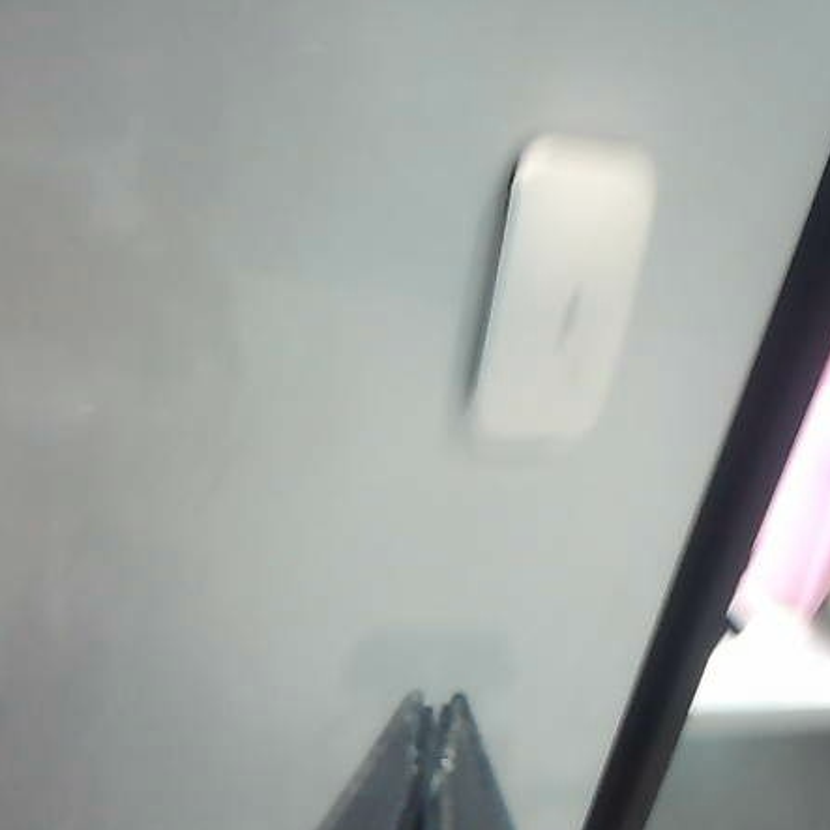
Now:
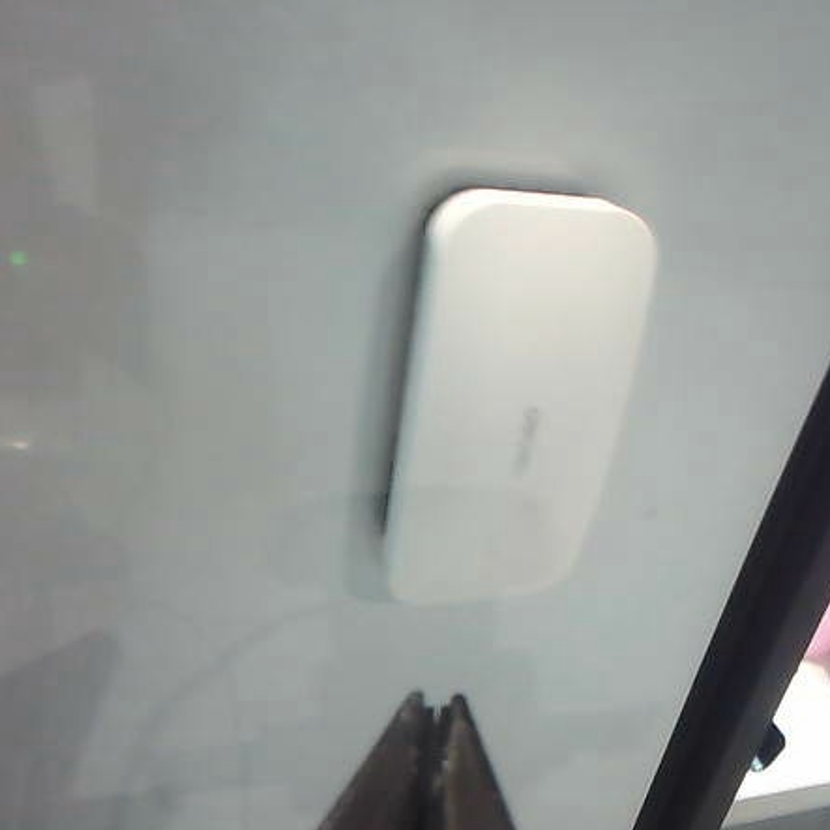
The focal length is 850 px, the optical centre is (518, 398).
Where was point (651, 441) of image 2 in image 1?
[649, 348]
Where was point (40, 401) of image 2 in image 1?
[270, 291]
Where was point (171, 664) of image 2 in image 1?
[322, 496]
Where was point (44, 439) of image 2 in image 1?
[268, 317]
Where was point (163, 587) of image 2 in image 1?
[324, 433]
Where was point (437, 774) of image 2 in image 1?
on the gripper
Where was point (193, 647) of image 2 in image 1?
[337, 484]
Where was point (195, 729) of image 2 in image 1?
[331, 554]
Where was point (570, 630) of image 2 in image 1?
[594, 499]
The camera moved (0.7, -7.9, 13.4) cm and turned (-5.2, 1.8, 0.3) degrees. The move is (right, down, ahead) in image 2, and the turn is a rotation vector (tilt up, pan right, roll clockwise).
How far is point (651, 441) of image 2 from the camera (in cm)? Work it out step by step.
Match in image 1: (649, 348)
Lens distortion: small
Corrected for the turn = (649, 348) rotated by (5.2, -1.8, -0.3) degrees = (622, 270)
Disparity in y = 270 − 441 = -171 px
Pixels from centre = 270 − 398 = -128 px
Depth = (focal length × move down − pixels from centre × move ahead) / disparity = (850 × (-7.9) − (-128) × 13.4) / (-171) = (-6715 − (-1715.2)) / (-171) = -4999.8 / (-171) = 29.2 cm
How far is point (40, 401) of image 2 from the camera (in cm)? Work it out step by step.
Match in image 1: (270, 291)
Lens distortion: small
Corrected for the turn = (270, 291) rotated by (5.2, -1.8, -0.3) degrees = (236, 211)
Disparity in x = 236 − 40 = 196 px
Pixels from centre = 236 − 518 = -282 px
Depth = (focal length × move right − pixels from centre × move ahead) / disparity = (850 × 0.7 − (-282) × 13.4) / 196 = (595 − (-3778.8)) / 196 = 4373.8 / 196 = 22.3 cm
